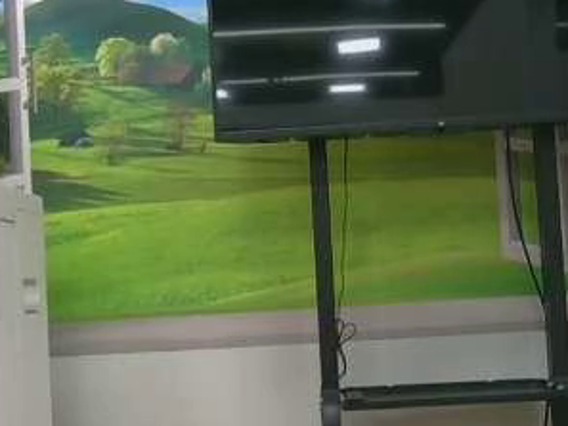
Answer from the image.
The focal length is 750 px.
[request] Is it the case that the surface at (402, 92) is closer to the camera than the surface at (54, 365)? Reply YES or NO.
[reply] YES.
[request] Which is closest to the camera between the surface at (188, 10) and the surface at (287, 85)?
[reply] The surface at (287, 85).
[request] Measure how far the surface at (494, 304) and the surface at (54, 365) are from each other. Give it in feet.
[reply] 3.6 feet.
[request] Let me know the depth of the surface at (549, 134). Give it in feet.
[reply] 5.6 feet.
[request] please estimate depth for the surface at (494, 304)
Give it in feet.
[reply] 5.9 feet.
[request] how far away is the surface at (255, 258) from the camera in this shot
Give it in feet.
[reply] 6.1 feet.
